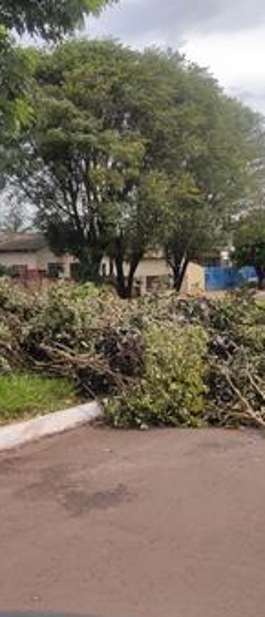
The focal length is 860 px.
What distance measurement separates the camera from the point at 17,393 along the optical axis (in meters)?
8.71

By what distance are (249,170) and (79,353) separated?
27.0 m

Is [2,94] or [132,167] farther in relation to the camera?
[132,167]

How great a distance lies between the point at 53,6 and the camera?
8.14 metres

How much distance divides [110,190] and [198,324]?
1944cm

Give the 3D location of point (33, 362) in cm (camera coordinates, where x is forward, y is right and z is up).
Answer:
(994, -115, -63)

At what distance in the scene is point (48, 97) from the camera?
27.8 metres

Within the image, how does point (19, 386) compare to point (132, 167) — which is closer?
point (19, 386)

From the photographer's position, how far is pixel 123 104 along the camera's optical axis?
2921 cm

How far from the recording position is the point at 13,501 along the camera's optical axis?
227 inches

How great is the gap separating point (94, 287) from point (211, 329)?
6.38ft

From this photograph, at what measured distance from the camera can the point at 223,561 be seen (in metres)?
4.59

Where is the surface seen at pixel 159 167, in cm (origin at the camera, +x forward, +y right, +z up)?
(3007, 96, 498)

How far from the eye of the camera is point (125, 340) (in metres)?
9.28

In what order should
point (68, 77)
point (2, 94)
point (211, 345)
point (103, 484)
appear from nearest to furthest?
point (103, 484)
point (2, 94)
point (211, 345)
point (68, 77)

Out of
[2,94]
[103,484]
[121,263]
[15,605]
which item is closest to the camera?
[15,605]

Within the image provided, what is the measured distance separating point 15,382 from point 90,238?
2288 centimetres

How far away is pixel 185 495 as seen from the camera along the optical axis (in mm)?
5935

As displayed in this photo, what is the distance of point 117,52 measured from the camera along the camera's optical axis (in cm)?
2985

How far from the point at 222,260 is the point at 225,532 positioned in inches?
2435

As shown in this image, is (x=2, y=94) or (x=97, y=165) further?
(x=97, y=165)

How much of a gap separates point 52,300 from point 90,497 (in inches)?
191

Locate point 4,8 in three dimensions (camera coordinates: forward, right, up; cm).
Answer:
(811, -122, 286)
